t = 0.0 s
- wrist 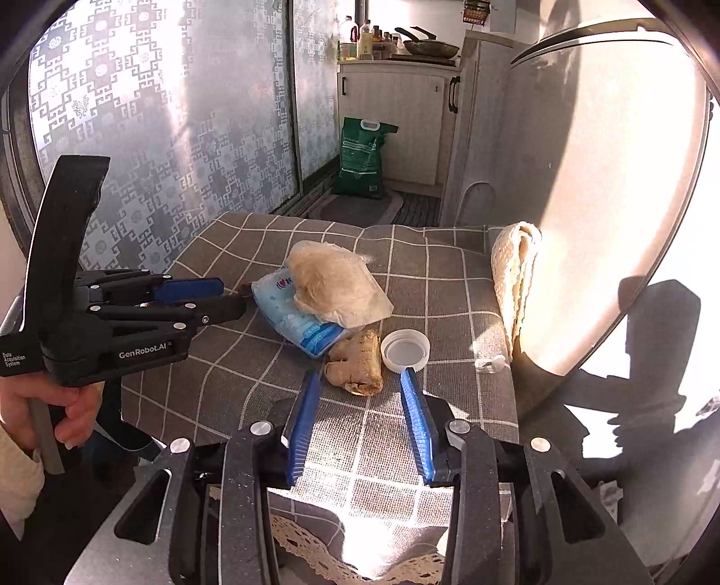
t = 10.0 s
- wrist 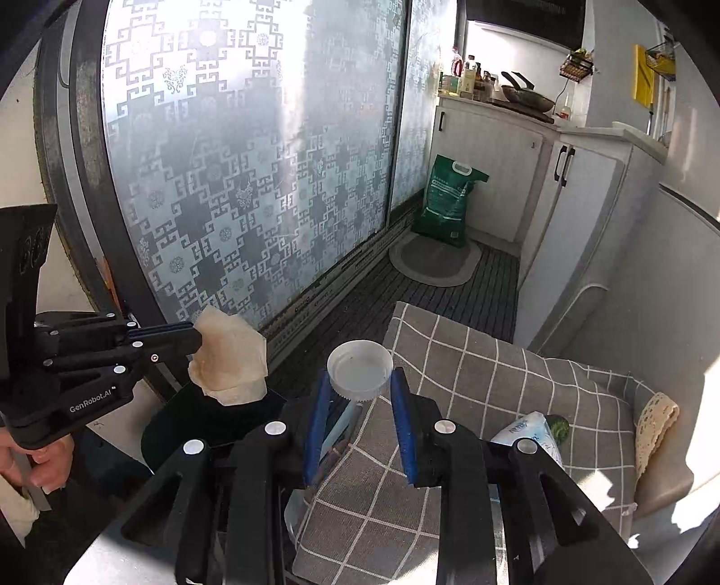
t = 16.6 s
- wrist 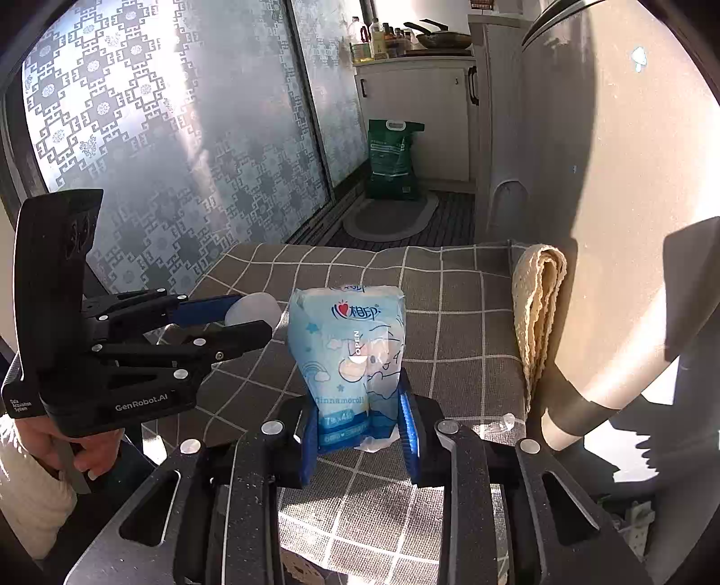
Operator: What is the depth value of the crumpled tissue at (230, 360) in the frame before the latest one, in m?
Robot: 0.173
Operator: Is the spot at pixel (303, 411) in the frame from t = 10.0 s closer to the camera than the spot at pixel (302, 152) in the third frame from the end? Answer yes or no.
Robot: yes
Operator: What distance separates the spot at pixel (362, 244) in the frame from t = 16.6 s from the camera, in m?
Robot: 1.079
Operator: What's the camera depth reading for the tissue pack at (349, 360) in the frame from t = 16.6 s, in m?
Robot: 0.103
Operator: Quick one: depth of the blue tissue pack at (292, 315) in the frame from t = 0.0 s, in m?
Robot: 0.173
